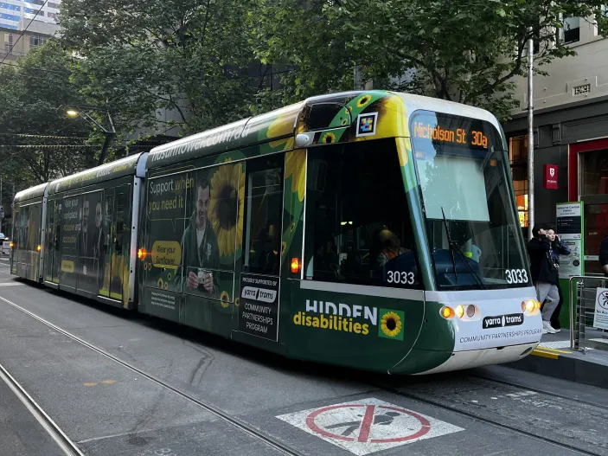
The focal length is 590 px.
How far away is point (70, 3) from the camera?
23.8 meters

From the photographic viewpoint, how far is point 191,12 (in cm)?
2339

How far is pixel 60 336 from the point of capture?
9.27 meters

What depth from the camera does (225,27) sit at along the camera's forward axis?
2321 centimetres

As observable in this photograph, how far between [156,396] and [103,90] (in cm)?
1760

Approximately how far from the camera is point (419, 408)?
18.5ft

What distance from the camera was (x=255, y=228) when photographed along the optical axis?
7.43 meters

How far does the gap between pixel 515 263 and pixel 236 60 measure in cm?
1852

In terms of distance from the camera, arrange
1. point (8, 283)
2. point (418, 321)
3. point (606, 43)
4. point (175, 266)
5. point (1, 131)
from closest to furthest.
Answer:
point (418, 321) < point (175, 266) < point (606, 43) < point (8, 283) < point (1, 131)

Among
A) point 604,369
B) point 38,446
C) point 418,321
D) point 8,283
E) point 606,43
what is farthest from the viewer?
point 8,283

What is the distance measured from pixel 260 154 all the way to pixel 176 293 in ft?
10.0

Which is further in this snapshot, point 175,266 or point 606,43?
point 606,43

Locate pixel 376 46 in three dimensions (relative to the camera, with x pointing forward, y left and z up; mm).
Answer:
(12195, -1479, 3709)

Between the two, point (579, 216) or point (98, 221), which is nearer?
point (579, 216)

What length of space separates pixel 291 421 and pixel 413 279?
1.77 meters

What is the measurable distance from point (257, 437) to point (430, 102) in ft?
12.4

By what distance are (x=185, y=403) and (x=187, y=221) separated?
3915mm

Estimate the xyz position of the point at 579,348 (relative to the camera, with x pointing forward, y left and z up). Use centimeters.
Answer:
(766, -349, -152)

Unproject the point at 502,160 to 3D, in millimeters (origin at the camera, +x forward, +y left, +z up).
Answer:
(6645, -2191, 744)

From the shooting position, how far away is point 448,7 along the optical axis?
1135 cm

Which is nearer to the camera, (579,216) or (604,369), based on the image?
(604,369)

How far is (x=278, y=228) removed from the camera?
7.02 meters

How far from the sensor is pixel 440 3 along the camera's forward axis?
1125 cm
